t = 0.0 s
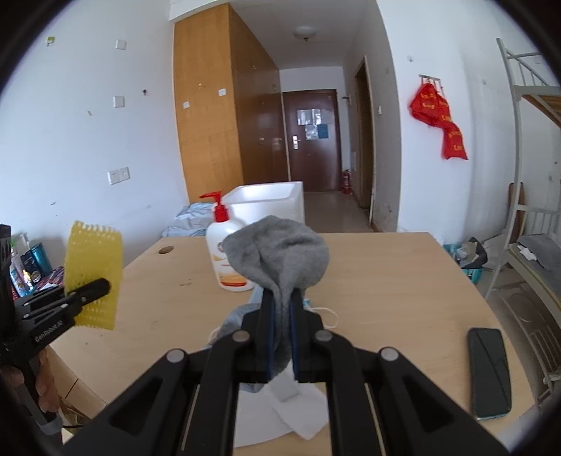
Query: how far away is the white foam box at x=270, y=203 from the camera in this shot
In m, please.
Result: about 0.395 metres
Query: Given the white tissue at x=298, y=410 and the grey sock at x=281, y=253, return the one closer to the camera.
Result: the grey sock
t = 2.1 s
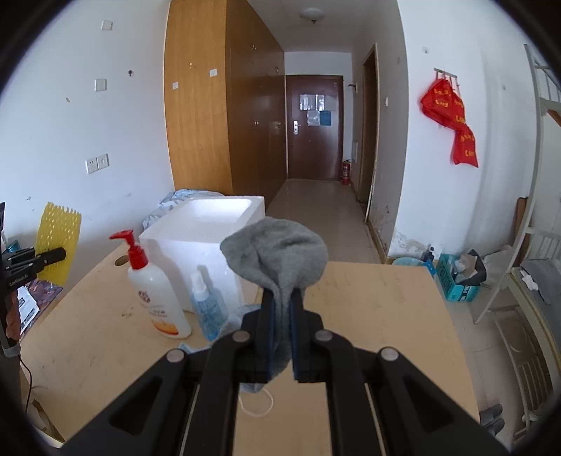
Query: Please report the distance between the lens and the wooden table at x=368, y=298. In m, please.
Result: about 0.384 metres
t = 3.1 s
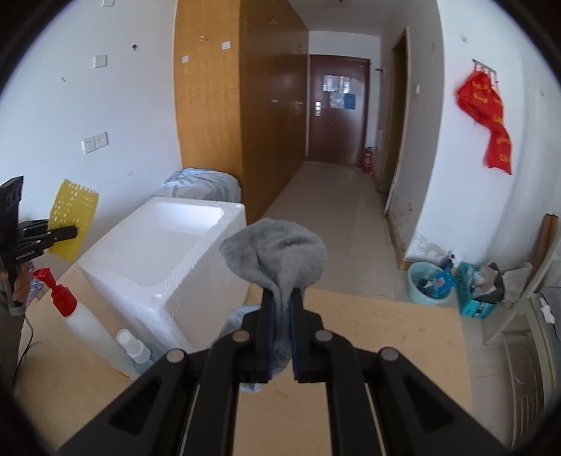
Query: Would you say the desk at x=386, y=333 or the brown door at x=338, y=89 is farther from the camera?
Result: the brown door
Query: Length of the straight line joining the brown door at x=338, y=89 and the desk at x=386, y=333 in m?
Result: about 3.764 metres
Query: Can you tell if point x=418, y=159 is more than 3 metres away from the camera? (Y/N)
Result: N
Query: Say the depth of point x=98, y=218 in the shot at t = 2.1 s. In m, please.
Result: about 0.979 metres
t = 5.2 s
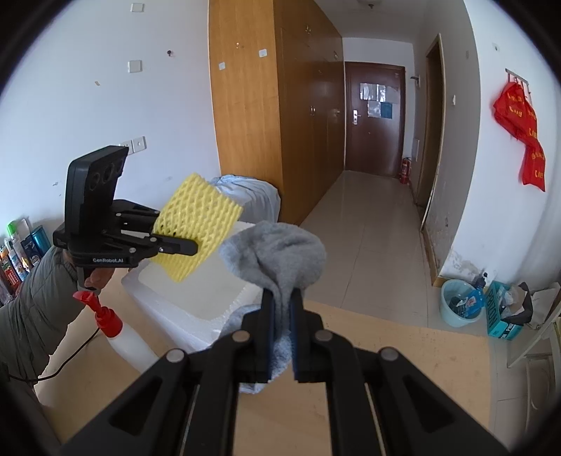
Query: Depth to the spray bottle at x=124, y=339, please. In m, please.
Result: about 0.165 metres
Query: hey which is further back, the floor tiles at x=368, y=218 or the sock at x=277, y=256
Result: the floor tiles
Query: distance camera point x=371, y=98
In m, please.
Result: about 2.764 metres
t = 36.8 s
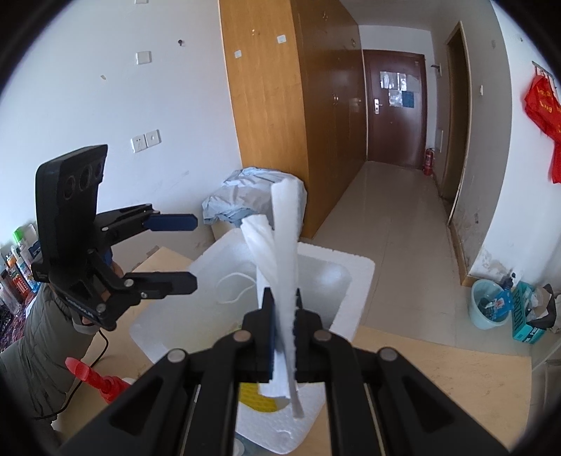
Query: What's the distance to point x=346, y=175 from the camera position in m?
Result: about 2.342 metres
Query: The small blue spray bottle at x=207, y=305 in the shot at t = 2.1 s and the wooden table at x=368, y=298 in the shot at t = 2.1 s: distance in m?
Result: about 0.294 metres
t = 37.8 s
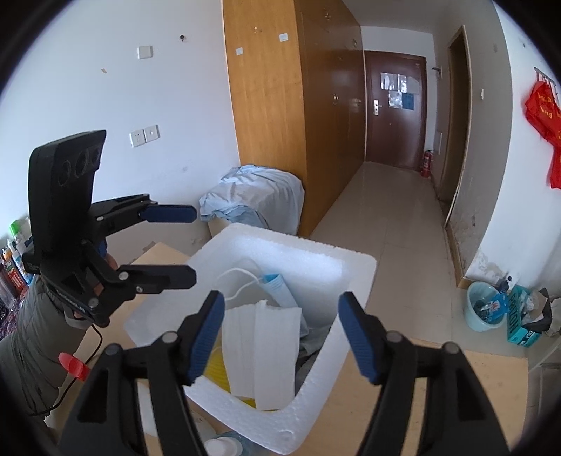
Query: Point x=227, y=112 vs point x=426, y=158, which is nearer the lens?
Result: point x=227, y=112
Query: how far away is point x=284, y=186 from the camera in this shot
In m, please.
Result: about 1.370 metres
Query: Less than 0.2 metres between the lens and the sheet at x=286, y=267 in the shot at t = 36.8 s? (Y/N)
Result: Y
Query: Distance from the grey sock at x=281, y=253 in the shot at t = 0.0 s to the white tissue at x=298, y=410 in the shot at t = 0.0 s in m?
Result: about 0.197 metres
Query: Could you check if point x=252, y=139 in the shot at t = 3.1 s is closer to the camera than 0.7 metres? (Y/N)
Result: N
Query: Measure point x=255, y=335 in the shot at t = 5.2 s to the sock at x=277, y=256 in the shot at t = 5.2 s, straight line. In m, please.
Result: about 0.055 metres
